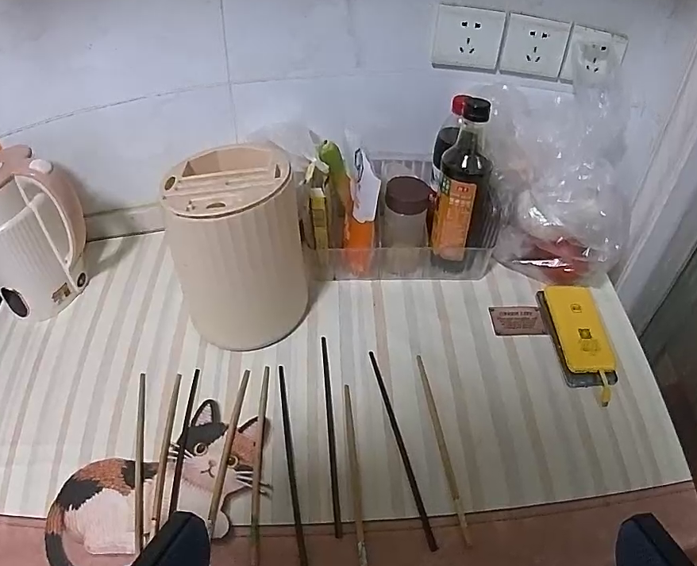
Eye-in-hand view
Q1. Which would the camera see as farther away: the surface at (531, 103) or the surface at (572, 13)?
A1. The surface at (531, 103)

Q2. Could you tell me how far apart the surface at (421, 132) and the surface at (430, 494) really are?
A2. Approx. 0.486 meters

Q3. What's the camera depth reading for the surface at (86, 339)?
A3. Approx. 0.611 meters

Q4. Where along the depth axis is the surface at (430, 494), counting from the camera?
A4. Approx. 0.458 meters

Q5. Is the surface at (281, 267) at a shallower depth than the surface at (421, 132)?
A5. Yes

Q6. What's the camera depth reading for the surface at (478, 86)?
A6. Approx. 0.624 meters

Q7. Compute the norm of the vector from the surface at (572, 13) to the surface at (478, 86).
A7. Approx. 0.171 meters

